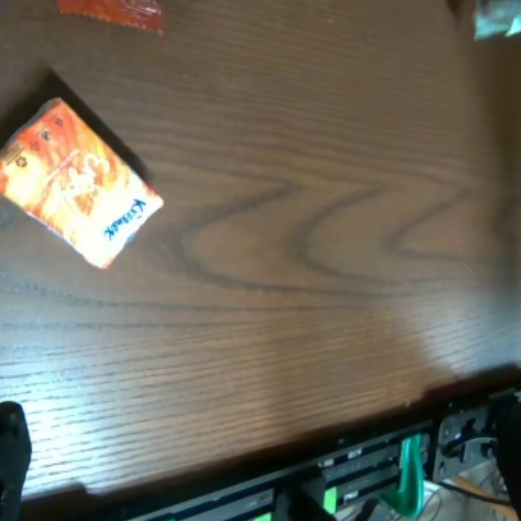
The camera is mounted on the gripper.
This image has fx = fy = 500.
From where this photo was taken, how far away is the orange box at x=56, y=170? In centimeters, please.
23.3 centimeters.
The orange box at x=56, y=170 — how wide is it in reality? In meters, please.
0.048 meters.
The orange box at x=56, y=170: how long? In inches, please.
2.9 inches.
